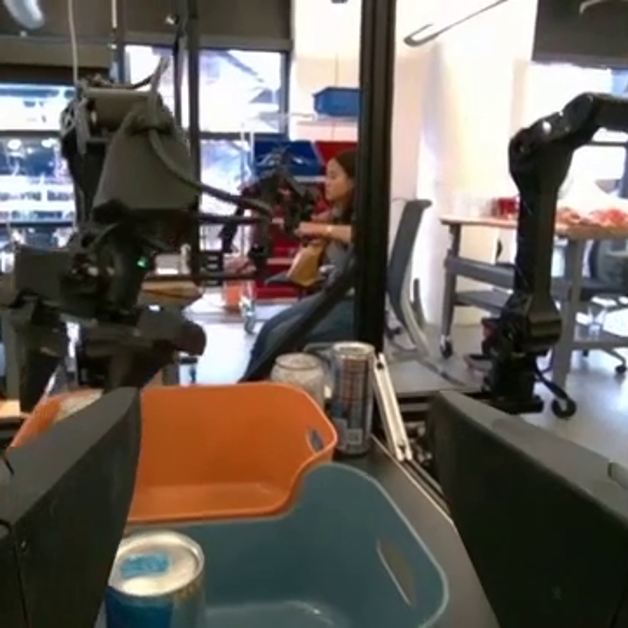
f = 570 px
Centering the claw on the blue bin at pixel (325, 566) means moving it 0.06 meters right and 0.28 meters down.
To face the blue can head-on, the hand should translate 0.05 meters left and 0.17 meters down.
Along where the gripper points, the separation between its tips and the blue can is 0.12 meters.
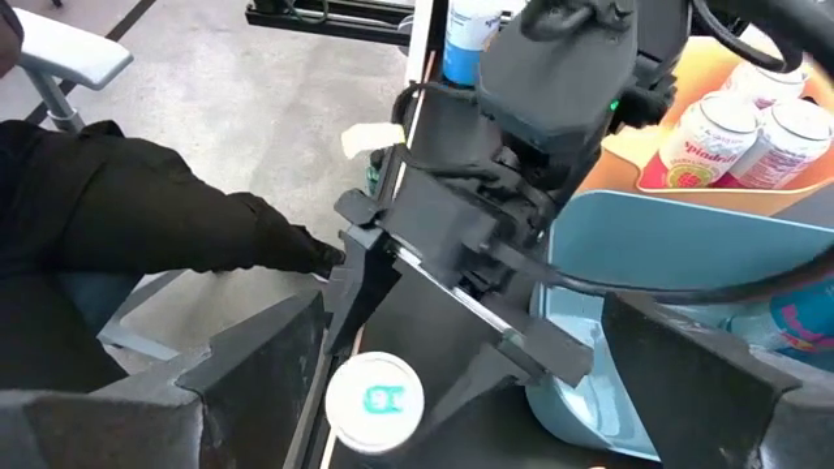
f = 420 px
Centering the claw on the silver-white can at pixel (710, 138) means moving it 0.25 meters right and 0.01 meters up.
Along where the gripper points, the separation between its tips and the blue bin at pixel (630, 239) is 0.24 meters.
